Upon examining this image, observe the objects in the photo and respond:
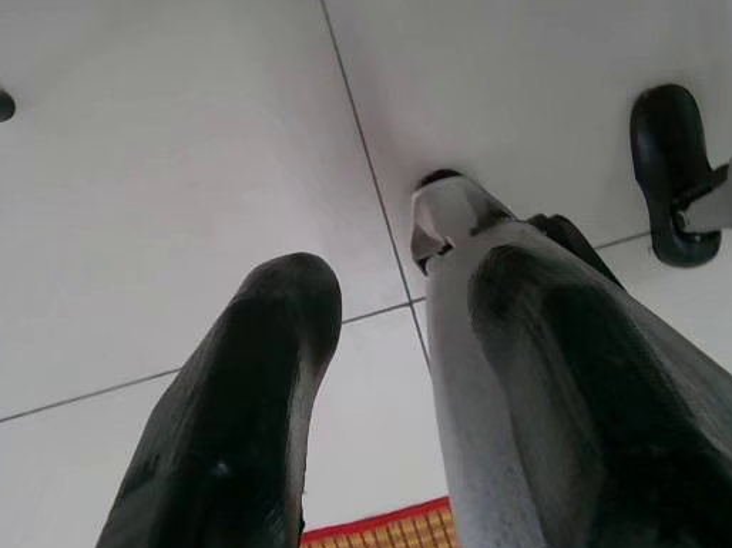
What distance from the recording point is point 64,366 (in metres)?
0.680

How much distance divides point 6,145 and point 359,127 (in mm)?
385

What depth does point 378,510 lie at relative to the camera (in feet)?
2.305

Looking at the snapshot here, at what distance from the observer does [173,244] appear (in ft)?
2.064

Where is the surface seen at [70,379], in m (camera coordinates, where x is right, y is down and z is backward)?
(-0.353, 0.126, -0.684)

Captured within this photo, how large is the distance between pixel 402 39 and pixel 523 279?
0.551 m

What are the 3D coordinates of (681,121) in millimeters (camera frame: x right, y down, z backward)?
(321, -155, -581)

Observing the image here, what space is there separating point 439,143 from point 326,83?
133mm

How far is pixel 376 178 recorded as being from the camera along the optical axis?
60.9 cm

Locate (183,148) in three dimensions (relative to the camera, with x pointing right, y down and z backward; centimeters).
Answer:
(-19.7, -13.4, -60.7)

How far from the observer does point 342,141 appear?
23.59 inches

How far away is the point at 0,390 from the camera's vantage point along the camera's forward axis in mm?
694

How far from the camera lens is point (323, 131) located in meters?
0.598

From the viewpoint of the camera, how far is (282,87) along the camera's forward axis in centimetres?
59.0

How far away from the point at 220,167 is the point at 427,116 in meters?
0.227

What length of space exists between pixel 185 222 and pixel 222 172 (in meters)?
0.069

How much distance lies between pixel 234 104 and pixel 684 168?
47.1 centimetres

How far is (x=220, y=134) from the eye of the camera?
60.2 centimetres
